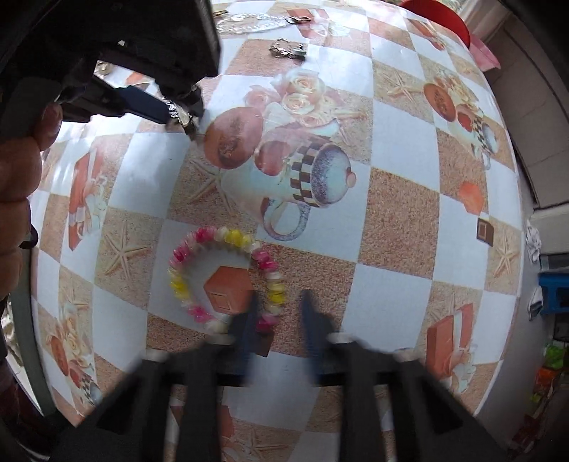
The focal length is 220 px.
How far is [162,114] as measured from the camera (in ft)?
0.424

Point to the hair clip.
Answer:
(176,110)

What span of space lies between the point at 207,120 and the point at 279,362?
0.176 metres

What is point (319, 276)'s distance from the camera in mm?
128

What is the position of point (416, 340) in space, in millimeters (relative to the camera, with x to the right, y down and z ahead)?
(98, 70, 122)

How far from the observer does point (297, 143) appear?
0.135 metres

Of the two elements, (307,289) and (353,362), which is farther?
(307,289)

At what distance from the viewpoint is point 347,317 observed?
12.6 centimetres

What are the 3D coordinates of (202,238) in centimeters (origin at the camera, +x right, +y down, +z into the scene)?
(-4.7, -0.3, 12.9)

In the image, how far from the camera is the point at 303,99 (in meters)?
0.139

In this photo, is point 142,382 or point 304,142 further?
point 304,142

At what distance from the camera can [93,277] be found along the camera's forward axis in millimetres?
131

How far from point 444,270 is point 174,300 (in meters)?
0.190

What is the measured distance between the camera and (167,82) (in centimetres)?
8.4

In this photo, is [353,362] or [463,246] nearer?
[353,362]

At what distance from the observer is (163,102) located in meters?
0.126

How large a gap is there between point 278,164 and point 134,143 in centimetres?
12.5

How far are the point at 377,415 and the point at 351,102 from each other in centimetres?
18.7
